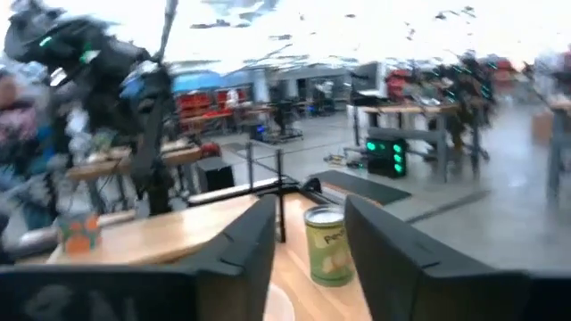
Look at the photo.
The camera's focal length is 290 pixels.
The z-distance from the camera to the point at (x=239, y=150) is 4.8m.
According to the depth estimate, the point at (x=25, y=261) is 0.6m from the camera.
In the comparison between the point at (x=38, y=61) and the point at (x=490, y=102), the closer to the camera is the point at (x=38, y=61).
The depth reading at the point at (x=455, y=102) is 3.7m.
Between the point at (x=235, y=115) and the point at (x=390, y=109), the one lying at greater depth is the point at (x=235, y=115).
